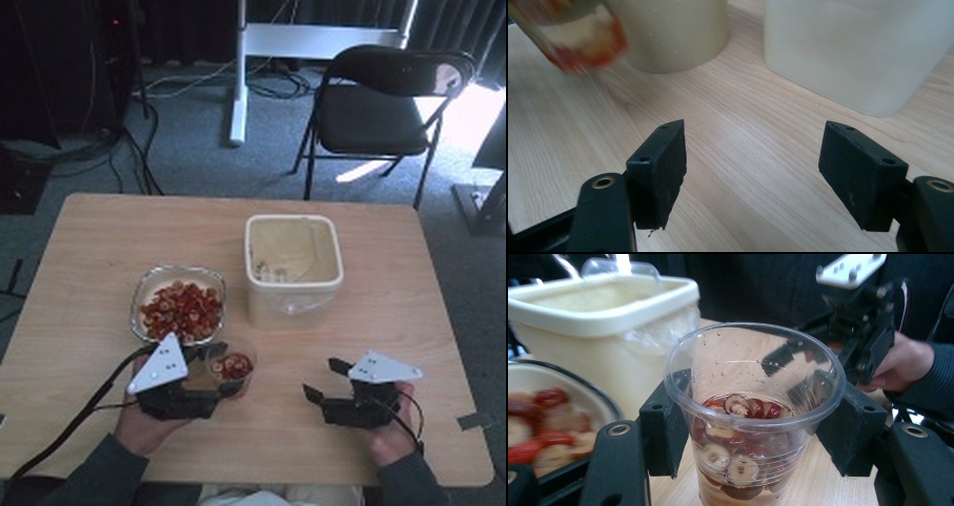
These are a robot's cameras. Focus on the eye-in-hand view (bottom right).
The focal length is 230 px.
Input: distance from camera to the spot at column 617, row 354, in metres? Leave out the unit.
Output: 0.192
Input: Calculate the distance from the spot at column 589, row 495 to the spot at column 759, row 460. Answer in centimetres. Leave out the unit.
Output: 4.8
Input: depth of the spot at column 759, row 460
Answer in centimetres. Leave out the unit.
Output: 7.5
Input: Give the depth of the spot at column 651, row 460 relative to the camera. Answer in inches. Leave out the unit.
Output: 3.0
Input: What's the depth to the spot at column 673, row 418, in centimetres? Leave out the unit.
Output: 7.7
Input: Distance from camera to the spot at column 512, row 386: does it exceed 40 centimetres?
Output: No
